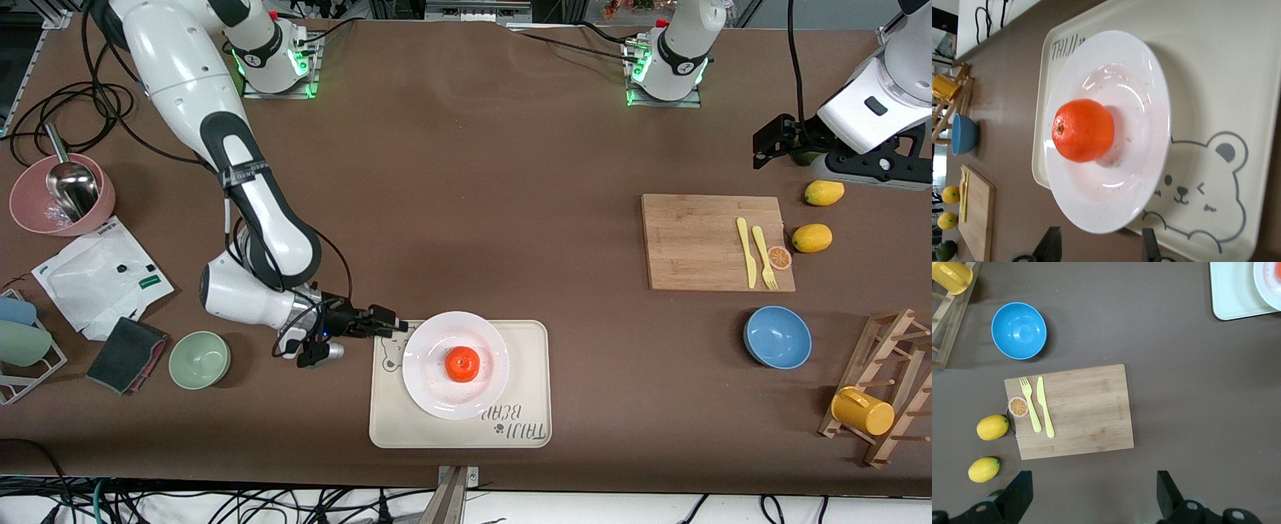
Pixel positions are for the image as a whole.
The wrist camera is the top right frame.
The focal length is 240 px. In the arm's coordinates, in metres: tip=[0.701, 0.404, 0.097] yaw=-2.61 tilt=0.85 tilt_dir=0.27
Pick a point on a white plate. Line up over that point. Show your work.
White plate: pixel (1129, 76)
Spot straight below the gripper: (1182, 220)
Gap right in the image ≈ -0.049 m
Gap up in the image ≈ 0.151 m
Image right, in the arm's axes = (cos(yaw), sin(yaw)) = (cos(-2.61), sin(-2.61)) = (-0.862, -0.507)
Image up, in the arm's axes = (-sin(yaw), cos(yaw)) = (0.507, -0.862)
Move = gap right × image right + gap up × image up = -0.049 × (-0.862, -0.507) + 0.151 × (0.507, -0.862) = (0.119, -0.105) m
Goal = tip + move = (0.701, 0.404) + (0.119, -0.105) = (0.820, 0.299) m
Length of the move = √(0.119² + (-0.105)²) = 0.159 m
Lined up to begin with (within 0.02 m)? 0.159 ≥ 0.02, so no
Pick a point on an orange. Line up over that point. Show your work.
Orange: pixel (1082, 129)
Spot straight below the gripper: (1182, 220)
Gap right in the image ≈ -0.082 m
Gap up in the image ≈ 0.091 m
Image right, in the arm's axes = (cos(yaw), sin(yaw)) = (cos(-2.61), sin(-2.61)) = (-0.862, -0.507)
Image up, in the arm's axes = (-sin(yaw), cos(yaw)) = (0.507, -0.862)
Move = gap right × image right + gap up × image up = -0.082 × (-0.862, -0.507) + 0.091 × (0.507, -0.862) = (0.117, -0.037) m
Goal = tip + move = (0.701, 0.404) + (0.117, -0.037) = (0.818, 0.367) m
Length of the move = √(0.117² + (-0.037)²) = 0.123 m
Lined up to begin with (within 0.02 m)? 0.123 ≥ 0.02, so no
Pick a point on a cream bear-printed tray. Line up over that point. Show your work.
Cream bear-printed tray: pixel (1217, 94)
Spot straight below the gripper: (1182, 220)
Gap right in the image ≈ 0.039 m
Gap up in the image ≈ 0.112 m
Image right, in the arm's axes = (cos(yaw), sin(yaw)) = (cos(-2.61), sin(-2.61)) = (-0.862, -0.507)
Image up, in the arm's axes = (-sin(yaw), cos(yaw)) = (0.507, -0.862)
Move = gap right × image right + gap up × image up = 0.039 × (-0.862, -0.507) + 0.112 × (0.507, -0.862) = (0.023, -0.116) m
Goal = tip + move = (0.701, 0.404) + (0.023, -0.116) = (0.724, 0.288) m
Length of the move = √(0.023² + (-0.116)²) = 0.118 m
Lined up to begin with (within 0.02 m)? 0.118 ≥ 0.02, so no
